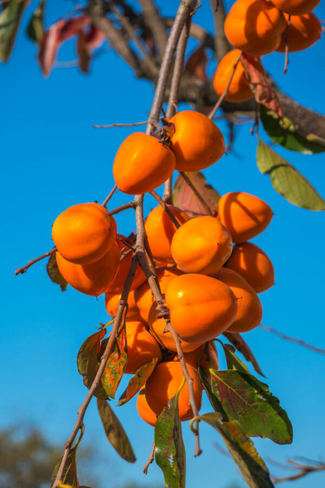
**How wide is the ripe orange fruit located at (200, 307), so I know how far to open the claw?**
around 2 in

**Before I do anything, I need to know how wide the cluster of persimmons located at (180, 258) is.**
around 8 in

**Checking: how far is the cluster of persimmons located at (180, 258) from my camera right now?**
around 27 in

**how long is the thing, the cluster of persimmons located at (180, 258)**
around 11 in

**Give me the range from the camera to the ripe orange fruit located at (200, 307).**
around 25 in

